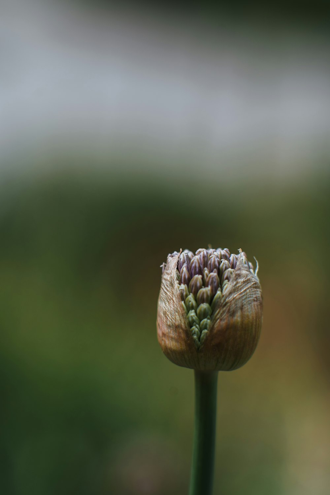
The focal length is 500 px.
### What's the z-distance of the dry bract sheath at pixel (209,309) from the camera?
14.3 centimetres

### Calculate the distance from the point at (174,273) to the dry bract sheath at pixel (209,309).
1.6 centimetres

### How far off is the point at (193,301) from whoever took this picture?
14.6 centimetres

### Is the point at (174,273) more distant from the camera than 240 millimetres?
nope

